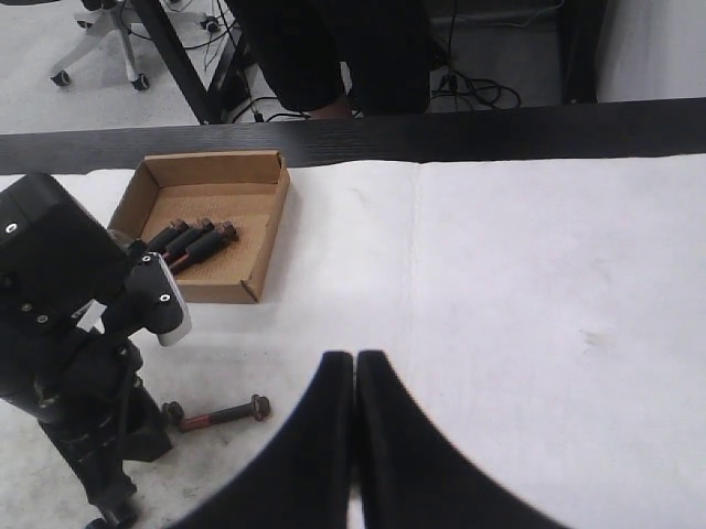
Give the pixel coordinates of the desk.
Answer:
(530,277)

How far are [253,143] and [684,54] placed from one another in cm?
69.9

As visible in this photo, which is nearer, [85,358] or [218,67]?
[85,358]

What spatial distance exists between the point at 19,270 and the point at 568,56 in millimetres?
1586

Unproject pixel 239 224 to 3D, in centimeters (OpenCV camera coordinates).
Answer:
(-11.5, -1.5, 54.9)

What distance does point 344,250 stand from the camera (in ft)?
1.671

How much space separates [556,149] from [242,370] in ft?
1.187

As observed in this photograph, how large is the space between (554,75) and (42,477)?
5.254 ft

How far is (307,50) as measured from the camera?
0.939 meters

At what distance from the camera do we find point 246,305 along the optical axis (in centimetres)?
49.4

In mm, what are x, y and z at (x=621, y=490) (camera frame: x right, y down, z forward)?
(175, 165, 357)

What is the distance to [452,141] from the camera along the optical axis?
0.564 m

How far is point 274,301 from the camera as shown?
0.492 meters

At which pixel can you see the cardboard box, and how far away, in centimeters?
(222,198), 57.4 centimeters

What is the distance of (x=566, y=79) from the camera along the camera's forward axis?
1505 millimetres

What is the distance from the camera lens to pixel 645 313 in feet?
1.386

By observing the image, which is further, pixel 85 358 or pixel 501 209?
pixel 501 209

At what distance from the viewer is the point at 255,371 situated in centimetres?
45.5
